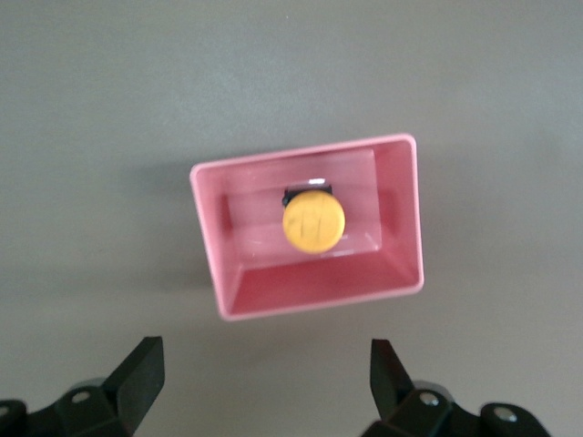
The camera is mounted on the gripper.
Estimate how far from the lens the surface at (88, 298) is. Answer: Its depth is about 30.6 centimetres.
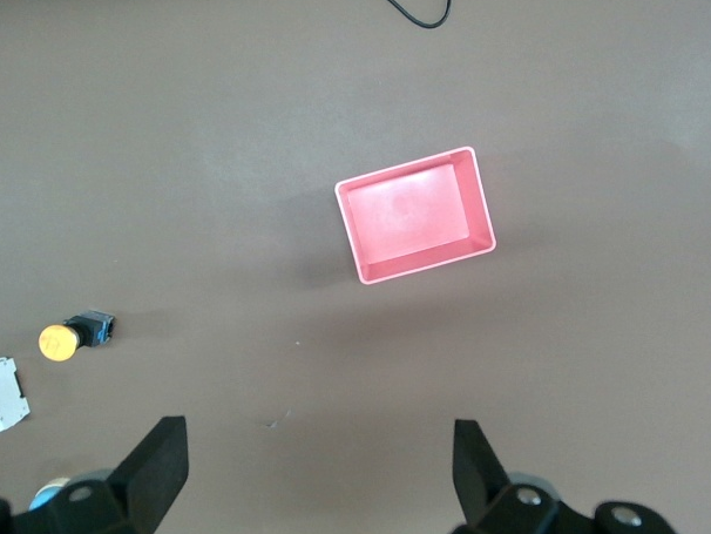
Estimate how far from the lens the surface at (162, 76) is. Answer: Its depth is about 50.7 centimetres.
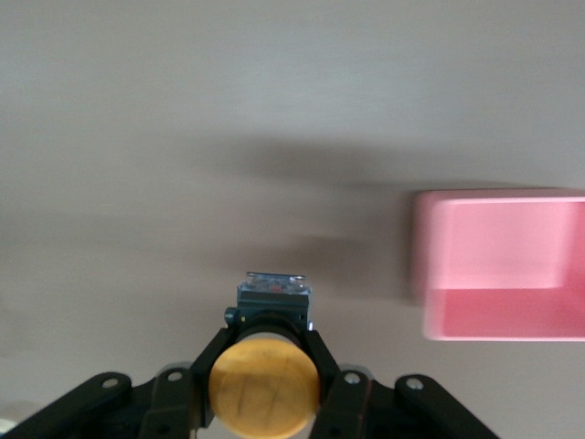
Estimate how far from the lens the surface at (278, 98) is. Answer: Its depth is about 29.3 centimetres.
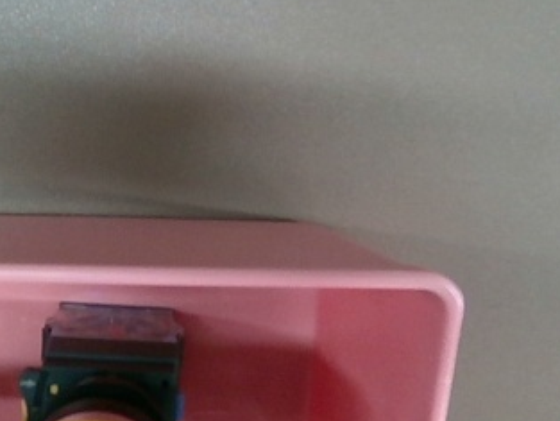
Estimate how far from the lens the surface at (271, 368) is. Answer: Its depth is about 20.9 centimetres.
